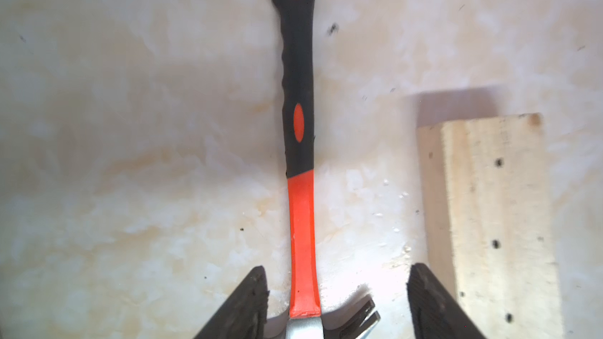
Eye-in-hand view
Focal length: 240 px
1. Is the hammer seen at x=301, y=178 beyond where the jaws end up after a 4 cm advance along their pointing direction?
Yes.
2. Is the arm lined up on the hammer seen at x=301, y=178, give or take 1.3 cm?
No.
